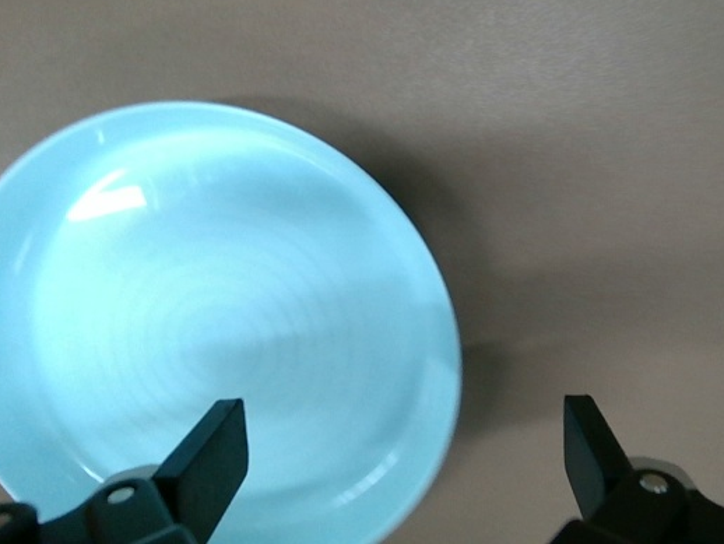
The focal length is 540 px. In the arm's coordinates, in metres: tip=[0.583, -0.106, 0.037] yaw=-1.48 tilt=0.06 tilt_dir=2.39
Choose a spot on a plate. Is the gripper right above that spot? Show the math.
Plate: at (193, 253)
Spot straight below the gripper: (415, 355)
Gap right in the image ≈ -0.083 m
Gap up in the image ≈ 0.038 m
Image right, in the arm's axes = (cos(yaw), sin(yaw)) = (cos(-1.48), sin(-1.48)) = (0.091, -0.996)
Image up, in the arm's axes = (-sin(yaw), cos(yaw)) = (0.996, 0.091)
Move = gap right × image right + gap up × image up = -0.083 × (0.091, -0.996) + 0.038 × (0.996, 0.091) = (0.030, 0.086) m
New position = tip + move = (0.583, -0.106) + (0.030, 0.086) = (0.613, -0.020) m
Distance to move = √(0.030² + 0.086²) = 0.091 m
Lined up (within 0.02 m)? 0.091 ≥ 0.02, so no
